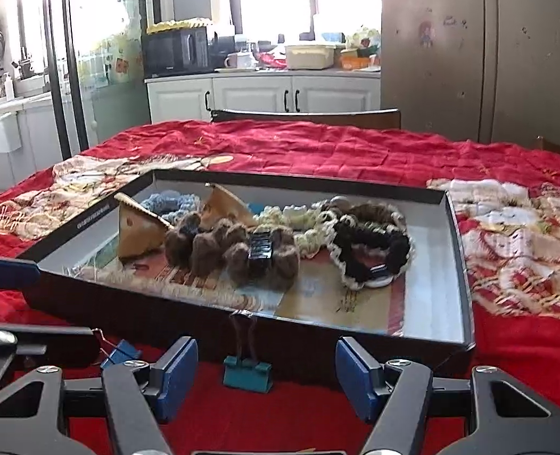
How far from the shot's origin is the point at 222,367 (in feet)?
0.71

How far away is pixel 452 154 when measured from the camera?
59.1 cm

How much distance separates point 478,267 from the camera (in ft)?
0.99

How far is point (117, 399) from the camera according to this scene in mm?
71

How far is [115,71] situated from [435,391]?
8.001 ft

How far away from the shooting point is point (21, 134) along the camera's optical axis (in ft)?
8.07

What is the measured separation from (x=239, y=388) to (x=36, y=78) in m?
3.71

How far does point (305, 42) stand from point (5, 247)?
6.258 ft

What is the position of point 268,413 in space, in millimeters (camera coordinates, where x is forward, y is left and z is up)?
(188, 5, -95)

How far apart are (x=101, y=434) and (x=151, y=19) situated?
2645 millimetres

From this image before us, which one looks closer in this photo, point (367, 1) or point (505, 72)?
point (505, 72)

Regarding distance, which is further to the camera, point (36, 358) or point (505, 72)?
point (505, 72)

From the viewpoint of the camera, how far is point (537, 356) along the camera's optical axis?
20.3 cm

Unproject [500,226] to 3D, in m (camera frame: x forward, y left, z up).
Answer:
(0.362, -0.225, 0.003)

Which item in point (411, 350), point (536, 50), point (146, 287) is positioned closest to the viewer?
point (411, 350)

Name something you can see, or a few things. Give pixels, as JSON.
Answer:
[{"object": "blue binder clip", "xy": [122, 353]}, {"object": "tray", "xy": [462, 254]}]

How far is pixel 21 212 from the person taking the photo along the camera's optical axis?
459 mm

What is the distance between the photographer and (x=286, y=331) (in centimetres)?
19.2
